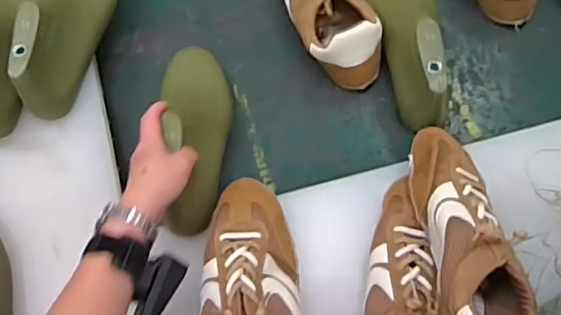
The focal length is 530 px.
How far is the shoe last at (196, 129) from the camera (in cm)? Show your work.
Endpoints: (192, 46), (200, 233)
True size ≈ 21.6 cm
Apparent size = √((200 - 192)² + (233 - 46)²) = 187 px
Distance from the camera = focal length × true size / apparent size = 530 × 21.6 / 187 = 61.2 cm
